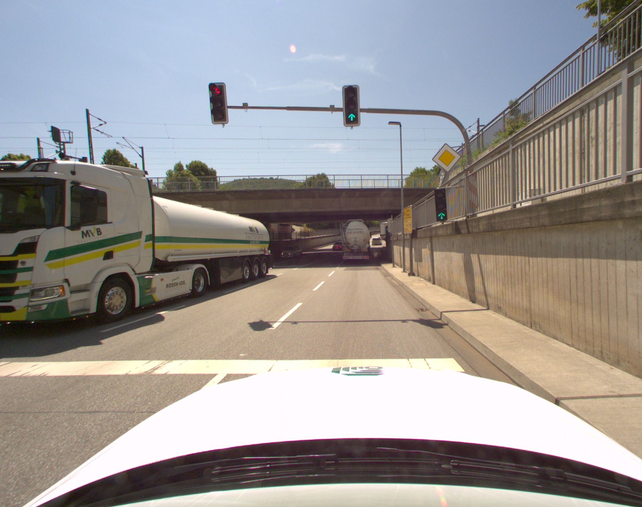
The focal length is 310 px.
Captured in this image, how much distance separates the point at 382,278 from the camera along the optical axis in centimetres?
1590

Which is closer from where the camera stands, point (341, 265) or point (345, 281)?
point (345, 281)

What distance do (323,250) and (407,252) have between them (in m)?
36.7

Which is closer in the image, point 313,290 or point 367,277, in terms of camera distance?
point 313,290

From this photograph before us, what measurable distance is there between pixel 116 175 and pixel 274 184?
63.4 ft

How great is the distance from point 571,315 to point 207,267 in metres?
10.5

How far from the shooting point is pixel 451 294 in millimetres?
9029

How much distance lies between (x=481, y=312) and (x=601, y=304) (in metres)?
2.99

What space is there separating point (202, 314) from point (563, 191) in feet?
26.1

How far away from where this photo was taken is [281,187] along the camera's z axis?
3039 centimetres

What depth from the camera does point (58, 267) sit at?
6.81 meters

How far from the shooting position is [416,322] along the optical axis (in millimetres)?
6396

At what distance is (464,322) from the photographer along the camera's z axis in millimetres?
5693

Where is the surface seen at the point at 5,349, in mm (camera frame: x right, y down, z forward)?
(-5379, 1617, 6062)

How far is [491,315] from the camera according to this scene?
19.8ft

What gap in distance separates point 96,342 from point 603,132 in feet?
27.1

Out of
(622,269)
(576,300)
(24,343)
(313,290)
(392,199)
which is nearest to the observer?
(622,269)

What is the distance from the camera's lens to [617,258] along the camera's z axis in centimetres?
308

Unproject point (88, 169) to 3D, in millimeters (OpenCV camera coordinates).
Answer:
(-4989, -1808, 7379)

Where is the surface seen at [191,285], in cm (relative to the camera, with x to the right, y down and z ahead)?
(-402, 100, 1046)

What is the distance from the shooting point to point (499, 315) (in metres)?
5.96

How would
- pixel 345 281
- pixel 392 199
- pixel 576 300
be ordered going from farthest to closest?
pixel 392 199
pixel 345 281
pixel 576 300

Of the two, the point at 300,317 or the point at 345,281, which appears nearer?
the point at 300,317
